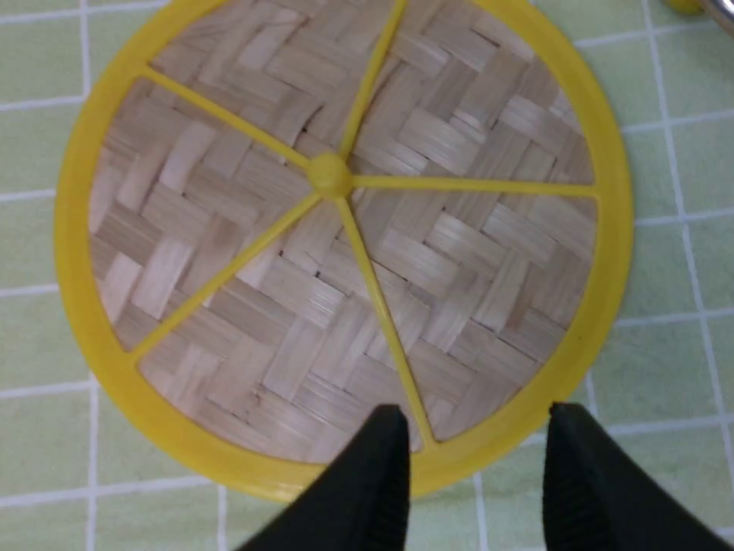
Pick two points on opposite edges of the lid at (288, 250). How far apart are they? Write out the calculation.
True size ≈ 21.1 cm
Endpoints: (55, 250), (632, 250)
Size in pixels = 632 - 55 = 577 px
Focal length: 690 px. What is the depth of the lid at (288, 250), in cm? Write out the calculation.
Depth = focal length × true size / size in pixels = 690 × 21.1 / 577 = 25.2 cm
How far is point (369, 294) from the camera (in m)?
0.239
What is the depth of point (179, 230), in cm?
24.7
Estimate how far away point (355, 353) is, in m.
0.239
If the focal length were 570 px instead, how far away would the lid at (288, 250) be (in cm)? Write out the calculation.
Depth = focal length × true size / size in pixels = 570 × 21.1 / 577 = 20.8 cm
